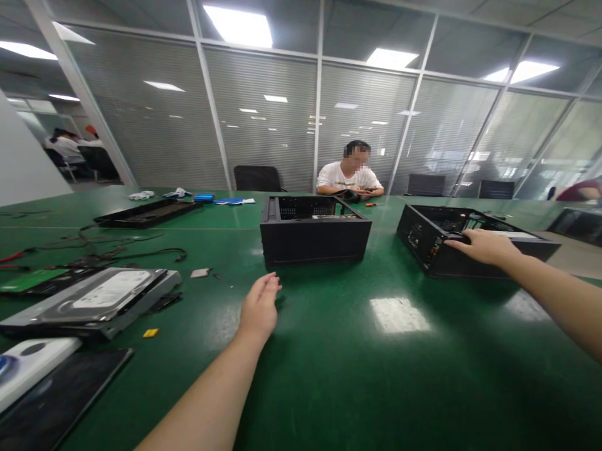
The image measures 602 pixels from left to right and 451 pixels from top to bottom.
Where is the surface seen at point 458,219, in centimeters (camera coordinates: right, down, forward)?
(63.5, -3.2, 69.7)

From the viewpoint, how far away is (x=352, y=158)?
1.370 metres

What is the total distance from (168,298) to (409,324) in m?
0.484

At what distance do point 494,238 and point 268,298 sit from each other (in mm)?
467

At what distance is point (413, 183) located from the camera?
217.8 cm

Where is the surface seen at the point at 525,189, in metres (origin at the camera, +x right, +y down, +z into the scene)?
(5.545, -1.200, 4.023)

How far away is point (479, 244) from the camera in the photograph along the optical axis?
13.35 inches

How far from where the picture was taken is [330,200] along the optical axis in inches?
32.69

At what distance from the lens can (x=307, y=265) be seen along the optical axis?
53.9 cm

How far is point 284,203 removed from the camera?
2.712ft

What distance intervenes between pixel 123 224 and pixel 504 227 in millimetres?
1353

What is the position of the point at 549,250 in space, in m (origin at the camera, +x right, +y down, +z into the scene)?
(0.586, 0.078, 0.368)

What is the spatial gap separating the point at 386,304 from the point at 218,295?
36.7cm

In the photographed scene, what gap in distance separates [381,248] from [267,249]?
399 millimetres

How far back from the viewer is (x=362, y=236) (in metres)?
0.523

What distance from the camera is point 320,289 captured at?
0.449 meters

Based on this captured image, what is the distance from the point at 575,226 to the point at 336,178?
146.9cm

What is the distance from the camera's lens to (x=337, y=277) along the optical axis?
19.35 inches
